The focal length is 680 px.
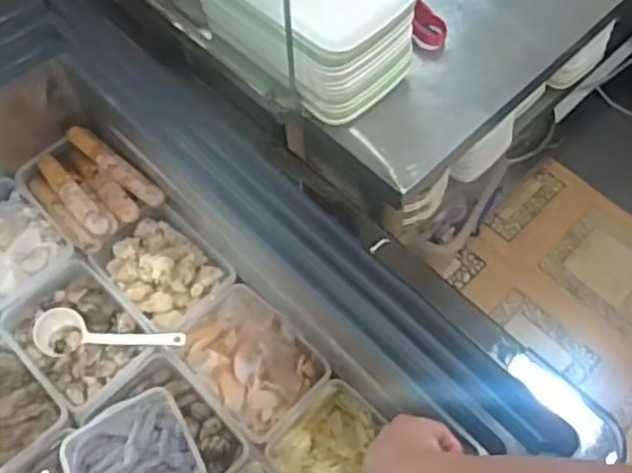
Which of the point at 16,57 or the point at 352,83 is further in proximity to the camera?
the point at 16,57

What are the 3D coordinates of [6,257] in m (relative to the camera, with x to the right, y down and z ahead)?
(-0.405, 0.025, 0.905)

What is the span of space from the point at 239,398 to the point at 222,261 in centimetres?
17.6

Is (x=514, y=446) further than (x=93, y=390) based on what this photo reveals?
No

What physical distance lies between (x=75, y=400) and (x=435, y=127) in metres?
0.536

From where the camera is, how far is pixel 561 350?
1.385 metres

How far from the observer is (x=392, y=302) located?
673 millimetres

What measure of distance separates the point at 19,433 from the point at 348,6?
60.4 cm

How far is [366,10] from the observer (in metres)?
0.650

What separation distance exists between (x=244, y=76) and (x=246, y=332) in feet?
1.064

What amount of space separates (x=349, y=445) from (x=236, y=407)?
140 mm

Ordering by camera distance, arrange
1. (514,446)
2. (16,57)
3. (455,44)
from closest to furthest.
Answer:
(514,446) → (455,44) → (16,57)

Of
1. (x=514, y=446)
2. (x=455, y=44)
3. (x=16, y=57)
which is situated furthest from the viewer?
(x=16, y=57)

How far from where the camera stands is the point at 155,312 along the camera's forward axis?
0.881 metres

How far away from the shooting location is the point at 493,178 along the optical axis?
3.728ft

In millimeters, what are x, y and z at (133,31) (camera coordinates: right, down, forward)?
(-222, -252, 815)

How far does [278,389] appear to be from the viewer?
0.828 m

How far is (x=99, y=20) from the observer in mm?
851

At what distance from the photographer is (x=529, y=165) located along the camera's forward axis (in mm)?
1374

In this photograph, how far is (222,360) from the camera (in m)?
0.850

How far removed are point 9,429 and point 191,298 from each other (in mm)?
252

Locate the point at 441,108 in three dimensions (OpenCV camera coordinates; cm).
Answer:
(14.2, -14.7, 75.2)
